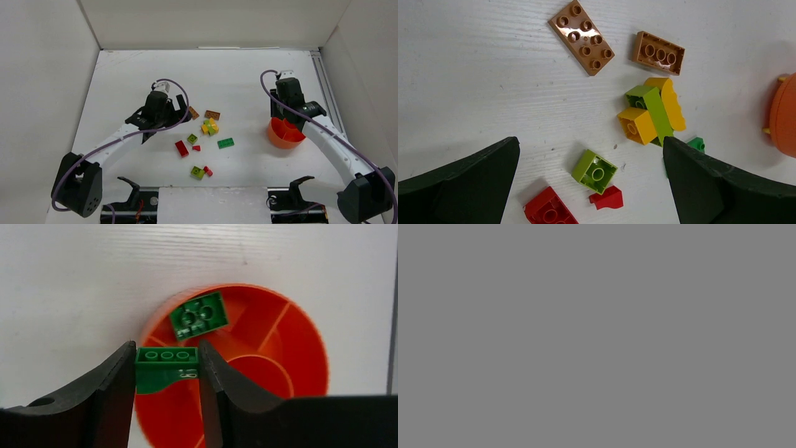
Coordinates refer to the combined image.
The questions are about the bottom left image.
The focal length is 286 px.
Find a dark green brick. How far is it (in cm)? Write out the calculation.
Position in the image: (166, 365)
Opposite edges: (167, 347), (167, 387)
Apparent size = 387 - 347 = 40 px
Physical size ≈ 1.9 cm
Depth = focal length × physical size / apparent size = 286 × 1.9 / 40 = 13.6 cm
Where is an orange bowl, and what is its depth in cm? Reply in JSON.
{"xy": [306, 350], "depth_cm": 22.4}
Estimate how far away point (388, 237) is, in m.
0.31
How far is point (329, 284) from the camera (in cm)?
30.8
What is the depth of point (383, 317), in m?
0.32
